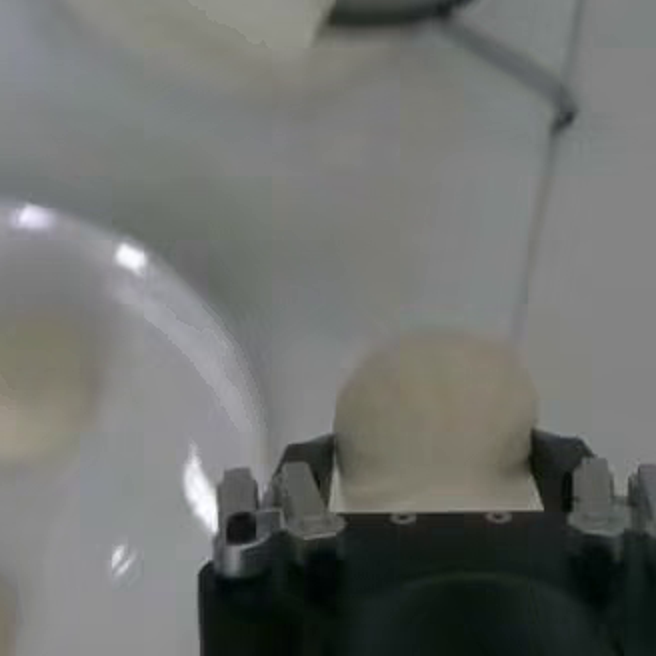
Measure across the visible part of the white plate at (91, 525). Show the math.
Physical size ≈ 20.7 cm
Edges: (13, 205), (13, 581)
Size in the image = 581 − 205 = 376 px
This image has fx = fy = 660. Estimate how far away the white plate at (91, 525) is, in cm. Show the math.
Depth = focal length × physical size / size in the image = 660 × 20.7 / 376 = 36.3 cm
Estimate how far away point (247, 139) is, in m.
0.440
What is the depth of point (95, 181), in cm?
39.3
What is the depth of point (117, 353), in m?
0.386
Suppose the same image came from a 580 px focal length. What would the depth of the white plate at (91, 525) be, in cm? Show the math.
Depth = focal length × physical size / size in the image = 580 × 20.7 / 376 = 31.9 cm
